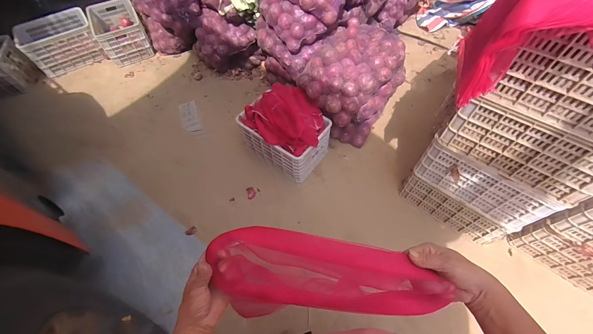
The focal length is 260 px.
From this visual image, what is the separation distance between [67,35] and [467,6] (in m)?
3.152

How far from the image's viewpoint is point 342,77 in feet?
4.751

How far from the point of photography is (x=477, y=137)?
96.7 centimetres

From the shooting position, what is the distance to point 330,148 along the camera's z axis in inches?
70.04

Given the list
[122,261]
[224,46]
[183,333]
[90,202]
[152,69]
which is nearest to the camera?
[183,333]

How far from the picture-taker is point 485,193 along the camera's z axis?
113.6 cm

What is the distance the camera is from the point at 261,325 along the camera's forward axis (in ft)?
4.169

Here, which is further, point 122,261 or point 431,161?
point 122,261

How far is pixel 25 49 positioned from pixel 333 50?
7.256 feet

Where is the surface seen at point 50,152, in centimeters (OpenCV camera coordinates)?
(-154.6, -9.0, 163.3)

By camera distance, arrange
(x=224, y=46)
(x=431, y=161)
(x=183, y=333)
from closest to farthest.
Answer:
(x=183, y=333), (x=431, y=161), (x=224, y=46)

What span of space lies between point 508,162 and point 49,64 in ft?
9.838

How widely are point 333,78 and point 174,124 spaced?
124.1 cm

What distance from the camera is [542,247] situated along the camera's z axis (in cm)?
126.5

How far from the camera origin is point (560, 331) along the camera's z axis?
4.014 feet

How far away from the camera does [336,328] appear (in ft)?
4.058

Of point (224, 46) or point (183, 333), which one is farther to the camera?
point (224, 46)

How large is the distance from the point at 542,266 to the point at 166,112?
8.220 ft

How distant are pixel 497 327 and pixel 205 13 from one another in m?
2.379

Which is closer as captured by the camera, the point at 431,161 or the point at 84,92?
the point at 431,161

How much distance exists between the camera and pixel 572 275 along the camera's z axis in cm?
125.5

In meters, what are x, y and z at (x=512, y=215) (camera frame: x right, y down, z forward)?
(0.931, 0.211, 1.123)

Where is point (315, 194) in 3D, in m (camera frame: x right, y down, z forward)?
(0.122, 0.177, 1.660)
